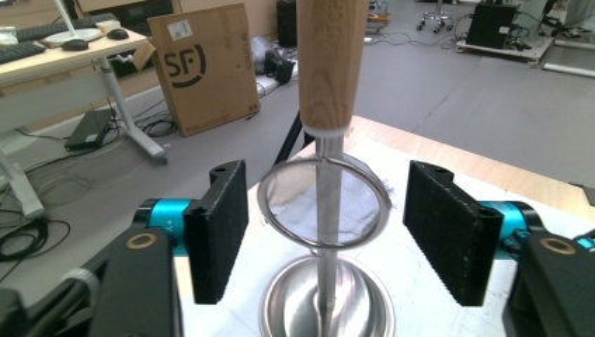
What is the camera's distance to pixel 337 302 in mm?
340

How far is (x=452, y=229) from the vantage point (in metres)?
0.081

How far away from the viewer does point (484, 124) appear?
191.0cm

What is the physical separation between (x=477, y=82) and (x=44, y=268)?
9.500ft

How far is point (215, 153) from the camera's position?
66.04 inches

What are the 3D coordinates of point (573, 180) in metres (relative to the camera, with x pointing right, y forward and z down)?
(1.354, 1.486, 0.058)

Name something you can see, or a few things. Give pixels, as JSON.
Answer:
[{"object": "small wire-mesh strainer", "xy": [323, 204]}]

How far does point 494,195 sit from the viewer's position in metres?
0.474

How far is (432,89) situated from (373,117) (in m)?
0.663

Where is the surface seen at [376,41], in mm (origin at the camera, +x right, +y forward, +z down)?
(847, 3257, -1365)

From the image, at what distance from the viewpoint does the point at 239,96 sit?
1.891 meters

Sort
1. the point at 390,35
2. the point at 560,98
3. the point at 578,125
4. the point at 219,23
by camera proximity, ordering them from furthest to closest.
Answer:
the point at 390,35 → the point at 560,98 → the point at 578,125 → the point at 219,23

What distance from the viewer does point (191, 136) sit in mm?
1820

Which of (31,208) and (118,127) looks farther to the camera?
(118,127)

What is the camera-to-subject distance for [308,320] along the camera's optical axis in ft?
1.064

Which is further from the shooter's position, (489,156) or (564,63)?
(564,63)

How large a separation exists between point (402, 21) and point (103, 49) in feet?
12.071

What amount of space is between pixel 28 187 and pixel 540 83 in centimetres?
335.6
